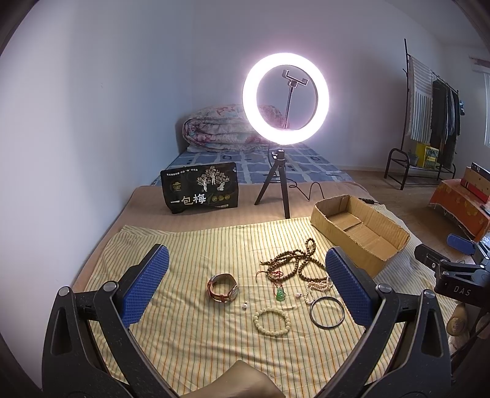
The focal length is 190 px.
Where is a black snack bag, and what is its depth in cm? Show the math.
Location: (201, 188)
Edges: (162, 192), (238, 184)
Span in the image = sqrt((238 - 162)^2 + (192 - 184)^2) = 76 px
Physical span: about 23.6 cm
Depth = focal length * physical span / span in the image = 190 * 23.6 / 76 = 59.0 cm
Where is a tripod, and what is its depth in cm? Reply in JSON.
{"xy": [284, 186], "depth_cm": 56.1}
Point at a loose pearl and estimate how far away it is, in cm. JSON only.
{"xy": [244, 305], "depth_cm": 30.0}
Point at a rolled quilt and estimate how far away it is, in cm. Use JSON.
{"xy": [220, 129], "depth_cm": 124.0}
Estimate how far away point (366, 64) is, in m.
1.397
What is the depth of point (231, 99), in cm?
161.4
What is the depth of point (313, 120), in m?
0.492
